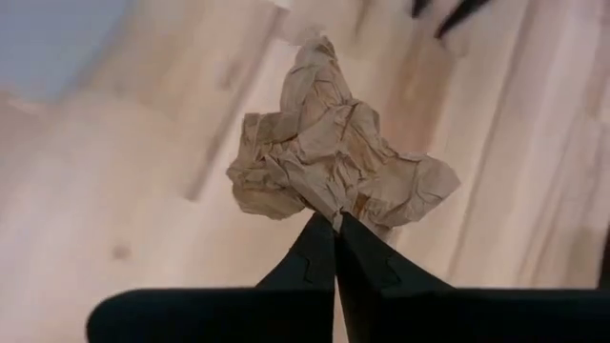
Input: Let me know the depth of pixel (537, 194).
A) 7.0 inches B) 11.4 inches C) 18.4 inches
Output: B
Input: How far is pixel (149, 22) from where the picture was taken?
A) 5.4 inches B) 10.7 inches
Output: B
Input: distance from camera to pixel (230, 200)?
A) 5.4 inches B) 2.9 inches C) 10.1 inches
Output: C
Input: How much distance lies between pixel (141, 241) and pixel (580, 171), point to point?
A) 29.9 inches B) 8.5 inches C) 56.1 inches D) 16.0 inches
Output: D
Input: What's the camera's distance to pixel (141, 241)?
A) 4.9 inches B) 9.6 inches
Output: B
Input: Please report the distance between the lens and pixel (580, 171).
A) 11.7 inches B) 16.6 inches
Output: A
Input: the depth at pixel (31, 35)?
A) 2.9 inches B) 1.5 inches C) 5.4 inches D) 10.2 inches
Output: D
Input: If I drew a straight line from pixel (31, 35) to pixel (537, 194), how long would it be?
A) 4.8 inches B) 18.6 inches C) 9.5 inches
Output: B
